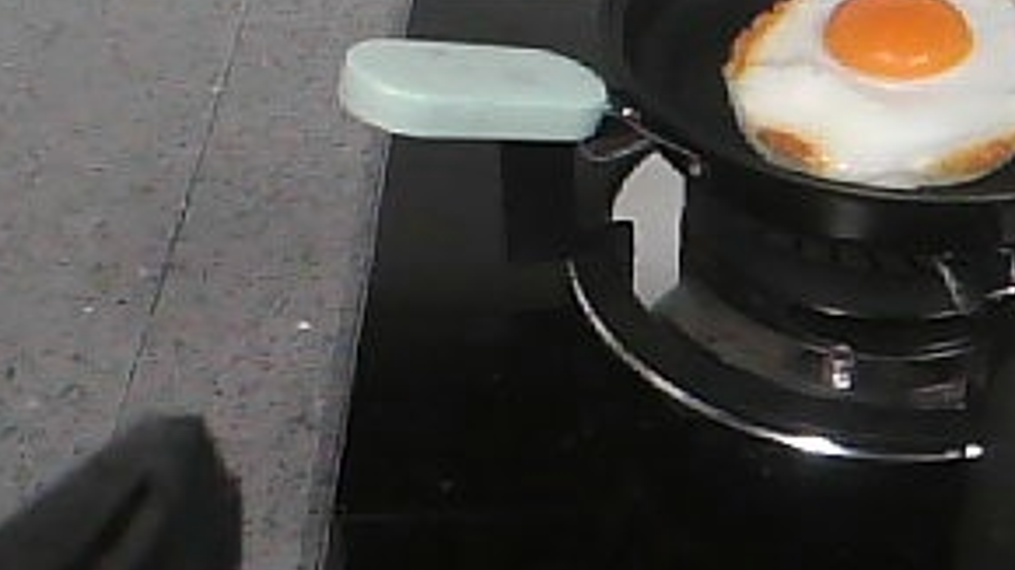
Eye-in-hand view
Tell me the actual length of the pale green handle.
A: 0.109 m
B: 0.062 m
B: 0.062 m
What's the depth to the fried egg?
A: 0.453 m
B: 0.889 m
A: 0.453 m
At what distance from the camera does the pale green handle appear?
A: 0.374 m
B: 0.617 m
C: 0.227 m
A: 0.374 m
